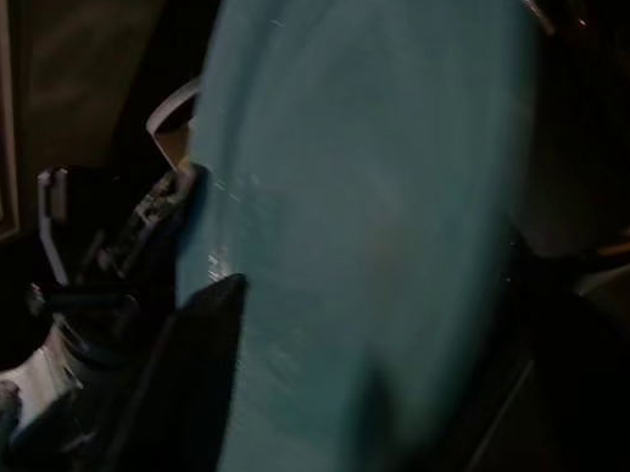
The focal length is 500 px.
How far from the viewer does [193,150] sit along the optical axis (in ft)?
0.858

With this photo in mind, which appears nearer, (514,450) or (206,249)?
(514,450)

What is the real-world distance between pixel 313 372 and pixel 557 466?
3.74 inches

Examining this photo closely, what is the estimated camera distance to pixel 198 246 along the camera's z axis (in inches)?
9.68

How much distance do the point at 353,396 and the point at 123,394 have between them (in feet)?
0.224

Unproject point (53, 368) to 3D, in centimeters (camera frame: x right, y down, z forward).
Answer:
(-14.6, 7.4, 28.2)

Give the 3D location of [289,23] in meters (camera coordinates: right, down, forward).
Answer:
(-0.010, -0.084, 0.189)

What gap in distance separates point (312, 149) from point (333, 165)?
18mm

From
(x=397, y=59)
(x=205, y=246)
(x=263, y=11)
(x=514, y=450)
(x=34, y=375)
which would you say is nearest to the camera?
(x=514, y=450)

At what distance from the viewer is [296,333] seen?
0.168 meters

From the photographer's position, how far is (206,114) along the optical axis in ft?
0.825

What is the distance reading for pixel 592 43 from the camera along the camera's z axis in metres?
0.395

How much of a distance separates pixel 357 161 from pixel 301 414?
8.2 centimetres

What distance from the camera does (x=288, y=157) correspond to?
0.634 feet

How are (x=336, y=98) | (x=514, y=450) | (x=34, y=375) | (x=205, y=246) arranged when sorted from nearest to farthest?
(x=514, y=450)
(x=336, y=98)
(x=205, y=246)
(x=34, y=375)

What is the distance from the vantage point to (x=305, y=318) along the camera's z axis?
0.166 metres

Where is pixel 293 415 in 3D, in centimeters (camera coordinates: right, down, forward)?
(-0.7, 5.9, 16.4)

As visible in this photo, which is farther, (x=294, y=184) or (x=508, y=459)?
(x=294, y=184)

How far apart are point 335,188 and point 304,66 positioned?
0.179 feet

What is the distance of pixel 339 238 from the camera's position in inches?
6.18

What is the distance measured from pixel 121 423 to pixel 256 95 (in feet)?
0.567

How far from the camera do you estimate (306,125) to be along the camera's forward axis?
0.183m

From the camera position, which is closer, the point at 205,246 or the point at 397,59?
the point at 397,59
